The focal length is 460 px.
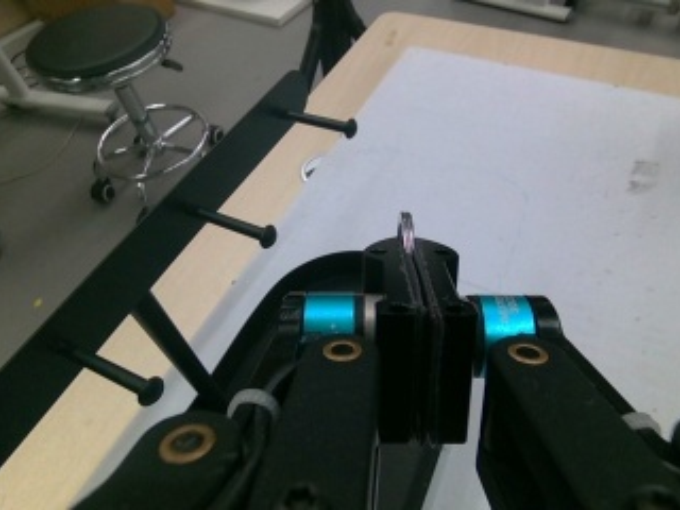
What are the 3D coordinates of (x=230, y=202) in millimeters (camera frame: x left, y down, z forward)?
(107, -51, 462)

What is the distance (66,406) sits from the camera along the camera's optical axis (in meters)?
0.349

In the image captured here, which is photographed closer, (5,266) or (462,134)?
(462,134)

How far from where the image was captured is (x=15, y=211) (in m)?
1.416

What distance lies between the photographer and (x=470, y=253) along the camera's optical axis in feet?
1.261

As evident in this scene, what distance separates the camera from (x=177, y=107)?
4.669 feet

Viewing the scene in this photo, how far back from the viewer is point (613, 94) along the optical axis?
0.495 m

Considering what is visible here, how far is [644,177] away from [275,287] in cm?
35.7

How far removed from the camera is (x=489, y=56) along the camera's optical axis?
0.590 m

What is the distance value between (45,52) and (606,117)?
1.122 metres

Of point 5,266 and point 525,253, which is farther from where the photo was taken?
point 5,266

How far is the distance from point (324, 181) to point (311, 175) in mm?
16

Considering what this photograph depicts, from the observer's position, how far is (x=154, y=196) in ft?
4.534

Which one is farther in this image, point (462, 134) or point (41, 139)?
point (41, 139)

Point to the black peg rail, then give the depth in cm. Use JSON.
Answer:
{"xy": [147, 251], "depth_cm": 17.6}

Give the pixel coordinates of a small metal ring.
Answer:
(404, 226)

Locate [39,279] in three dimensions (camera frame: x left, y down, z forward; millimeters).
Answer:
(798, 65, 1258)

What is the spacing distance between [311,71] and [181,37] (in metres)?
0.885

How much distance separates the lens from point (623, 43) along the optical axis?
1698 mm
